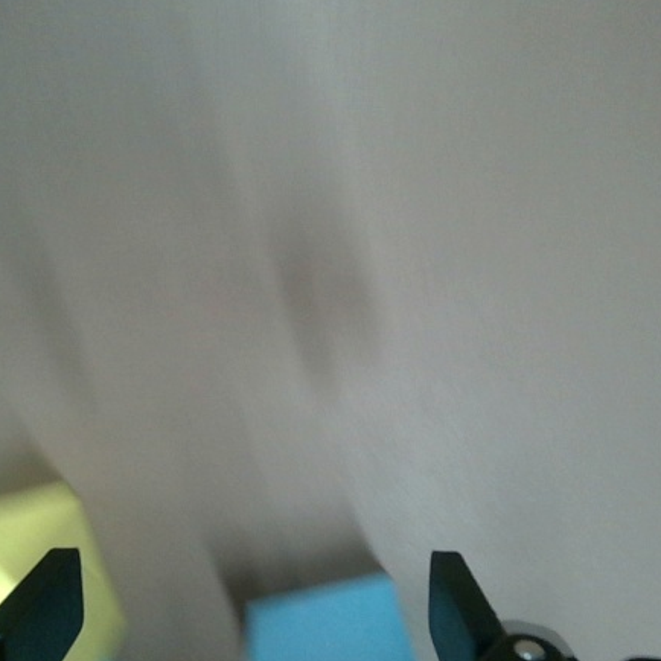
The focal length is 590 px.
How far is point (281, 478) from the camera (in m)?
0.24
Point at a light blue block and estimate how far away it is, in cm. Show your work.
Pixel: (329, 652)
Edges: (247, 647), (410, 647)
Size in pixels = 410 - 247 = 163 px
Real size ≈ 6.2 cm
Distance from the camera = focal length * real size / size in pixels = 590 * 6.2 / 163 = 22.4 cm
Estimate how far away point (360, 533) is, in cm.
24.6
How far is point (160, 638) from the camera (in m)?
0.26
